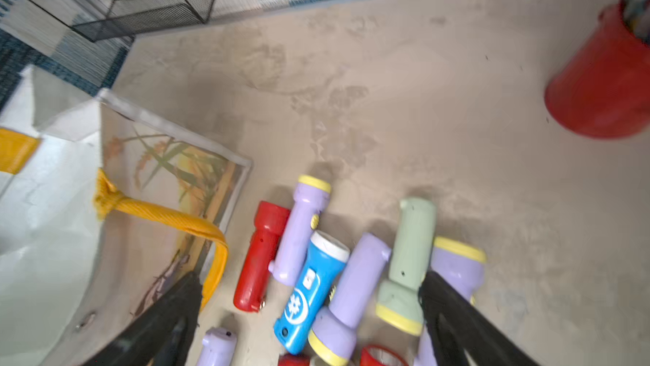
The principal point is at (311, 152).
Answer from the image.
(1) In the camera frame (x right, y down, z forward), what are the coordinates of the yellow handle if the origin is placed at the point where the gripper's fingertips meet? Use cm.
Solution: (-14.4, -1.8, 8.0)
